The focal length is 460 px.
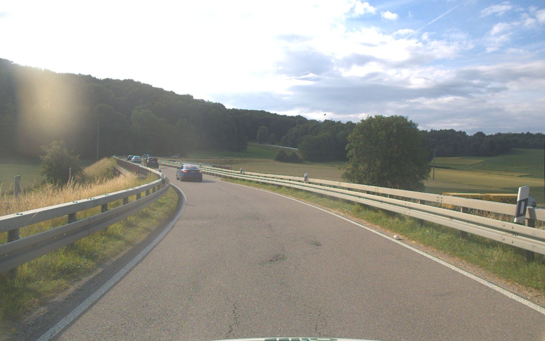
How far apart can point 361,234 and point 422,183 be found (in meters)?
47.1

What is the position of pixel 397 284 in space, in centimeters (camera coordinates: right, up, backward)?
(157, -145, -597)

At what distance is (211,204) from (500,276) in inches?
559

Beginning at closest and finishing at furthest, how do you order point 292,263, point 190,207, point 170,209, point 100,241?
point 292,263 → point 100,241 → point 170,209 → point 190,207

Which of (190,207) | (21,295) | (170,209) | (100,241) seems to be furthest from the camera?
(190,207)

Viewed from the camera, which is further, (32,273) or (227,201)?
(227,201)

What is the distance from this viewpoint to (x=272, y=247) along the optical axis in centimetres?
888

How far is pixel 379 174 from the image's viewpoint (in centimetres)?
5343

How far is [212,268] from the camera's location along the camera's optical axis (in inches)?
281

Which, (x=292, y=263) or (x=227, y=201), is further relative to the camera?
(x=227, y=201)

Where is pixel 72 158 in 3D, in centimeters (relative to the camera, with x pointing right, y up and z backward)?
(-3465, 144, -7776)

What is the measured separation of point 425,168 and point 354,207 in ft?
135

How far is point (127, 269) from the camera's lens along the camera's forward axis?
717 cm

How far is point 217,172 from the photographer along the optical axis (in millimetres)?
45737

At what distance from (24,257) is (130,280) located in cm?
145

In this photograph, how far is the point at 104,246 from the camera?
870cm

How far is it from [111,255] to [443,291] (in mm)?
5541

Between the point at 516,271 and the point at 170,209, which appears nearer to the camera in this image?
the point at 516,271

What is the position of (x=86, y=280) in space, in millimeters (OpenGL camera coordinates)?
(-2709, -1527, -6511)

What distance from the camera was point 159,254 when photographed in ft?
27.6

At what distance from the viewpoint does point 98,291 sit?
19.6 ft

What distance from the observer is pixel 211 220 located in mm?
13502

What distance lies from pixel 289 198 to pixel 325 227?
10361 mm
